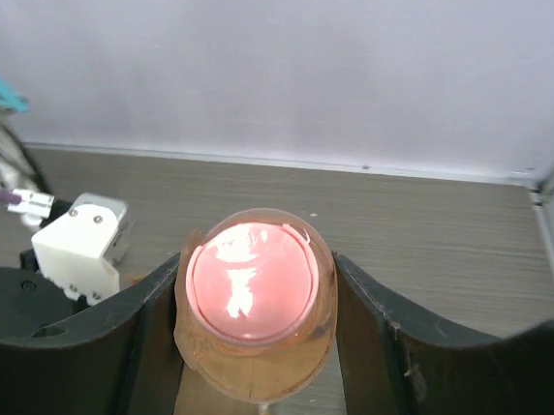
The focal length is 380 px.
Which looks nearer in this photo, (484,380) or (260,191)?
(484,380)

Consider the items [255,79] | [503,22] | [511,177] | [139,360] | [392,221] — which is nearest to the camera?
[139,360]

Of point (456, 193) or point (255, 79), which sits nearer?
point (255, 79)

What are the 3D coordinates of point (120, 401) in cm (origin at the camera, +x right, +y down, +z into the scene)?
(-3.2, 4.0, 7.5)

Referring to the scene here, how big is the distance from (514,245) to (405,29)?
40.1cm

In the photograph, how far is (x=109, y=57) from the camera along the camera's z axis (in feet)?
2.042

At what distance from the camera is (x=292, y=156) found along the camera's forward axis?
0.762 metres

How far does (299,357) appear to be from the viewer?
4.60 inches

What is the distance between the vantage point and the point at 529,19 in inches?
20.06

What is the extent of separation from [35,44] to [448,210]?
0.764m

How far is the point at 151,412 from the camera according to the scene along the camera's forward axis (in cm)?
9.4

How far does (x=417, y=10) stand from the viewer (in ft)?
1.686

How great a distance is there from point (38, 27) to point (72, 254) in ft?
1.777

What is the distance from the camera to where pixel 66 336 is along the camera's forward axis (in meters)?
0.068

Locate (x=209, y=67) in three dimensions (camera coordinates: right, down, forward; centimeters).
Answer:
(-11.0, -22.8, 61.8)

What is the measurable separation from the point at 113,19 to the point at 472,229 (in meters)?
0.677

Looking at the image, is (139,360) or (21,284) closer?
(139,360)

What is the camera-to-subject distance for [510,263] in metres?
0.631

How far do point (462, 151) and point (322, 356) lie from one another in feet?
2.245

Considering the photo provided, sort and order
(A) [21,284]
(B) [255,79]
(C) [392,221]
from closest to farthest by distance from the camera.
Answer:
(A) [21,284]
(B) [255,79]
(C) [392,221]

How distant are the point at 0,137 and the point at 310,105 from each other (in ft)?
1.479

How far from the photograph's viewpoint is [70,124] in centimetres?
75.6

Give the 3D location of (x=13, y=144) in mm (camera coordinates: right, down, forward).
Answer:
(-310, -74, 436)
